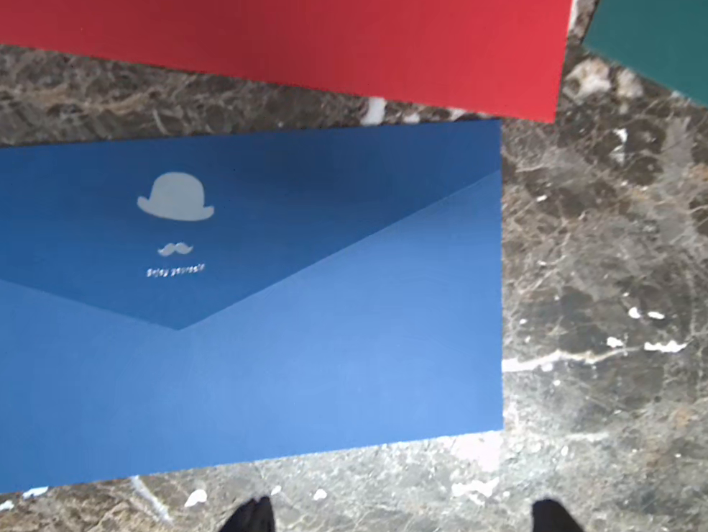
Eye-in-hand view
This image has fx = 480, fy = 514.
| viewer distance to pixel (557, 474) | 19.5 centimeters. |
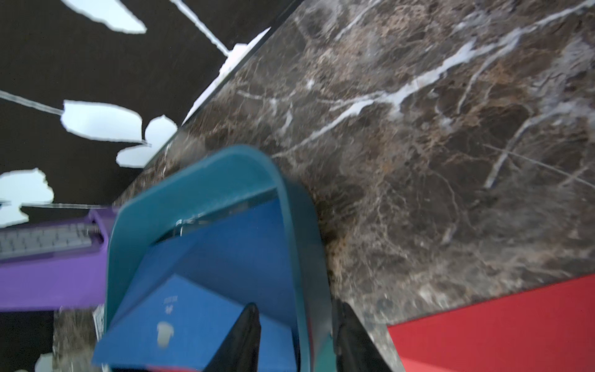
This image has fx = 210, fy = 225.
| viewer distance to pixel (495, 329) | 11.6 centimeters. |
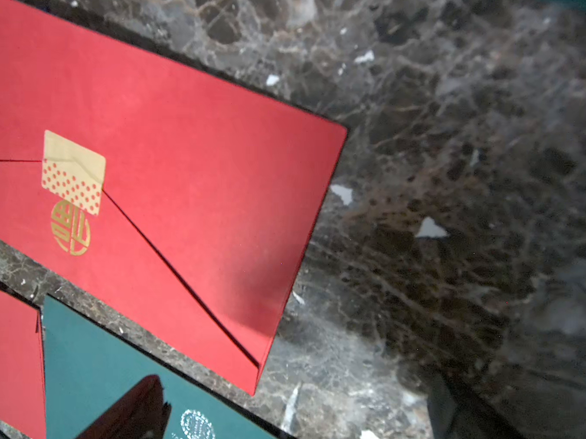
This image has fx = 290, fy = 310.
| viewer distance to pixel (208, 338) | 12.6 centimeters. |
